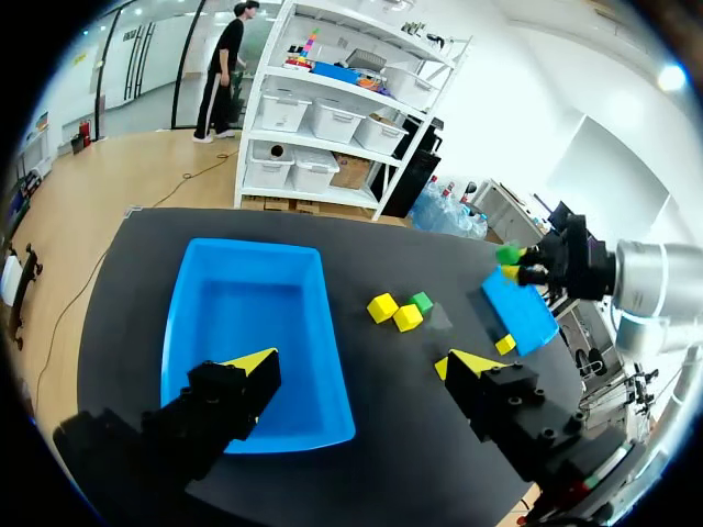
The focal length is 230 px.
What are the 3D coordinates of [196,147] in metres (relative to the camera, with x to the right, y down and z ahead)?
(-1.667, -1.213, 1.638)

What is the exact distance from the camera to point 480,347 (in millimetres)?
394

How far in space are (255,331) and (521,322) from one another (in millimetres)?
528

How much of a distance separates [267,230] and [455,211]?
1.677 meters

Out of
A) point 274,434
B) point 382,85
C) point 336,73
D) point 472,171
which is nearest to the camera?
point 274,434

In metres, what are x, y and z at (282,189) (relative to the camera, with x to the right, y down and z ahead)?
(-0.536, -0.535, 1.437)

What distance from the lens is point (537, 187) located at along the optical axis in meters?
2.644

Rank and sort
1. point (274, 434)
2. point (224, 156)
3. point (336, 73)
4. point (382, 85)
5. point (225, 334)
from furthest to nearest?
point (224, 156) > point (382, 85) > point (336, 73) > point (225, 334) > point (274, 434)

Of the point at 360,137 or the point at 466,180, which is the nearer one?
the point at 360,137

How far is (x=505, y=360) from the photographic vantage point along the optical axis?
1.301ft

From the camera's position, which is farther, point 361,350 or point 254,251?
point 361,350

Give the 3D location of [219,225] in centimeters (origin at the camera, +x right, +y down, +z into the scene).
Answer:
(-24.1, -7.2, 33.2)

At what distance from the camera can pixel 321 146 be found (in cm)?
126.4

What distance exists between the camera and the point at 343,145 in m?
1.308

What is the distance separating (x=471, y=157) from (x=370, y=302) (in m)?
2.543

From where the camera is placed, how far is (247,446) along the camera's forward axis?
12.4 centimetres

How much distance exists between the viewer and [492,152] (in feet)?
7.062

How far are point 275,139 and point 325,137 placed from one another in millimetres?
316

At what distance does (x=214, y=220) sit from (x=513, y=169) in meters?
3.267

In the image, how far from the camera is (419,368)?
12.32 inches

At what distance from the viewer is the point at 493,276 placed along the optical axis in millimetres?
504

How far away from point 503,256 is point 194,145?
2.663m
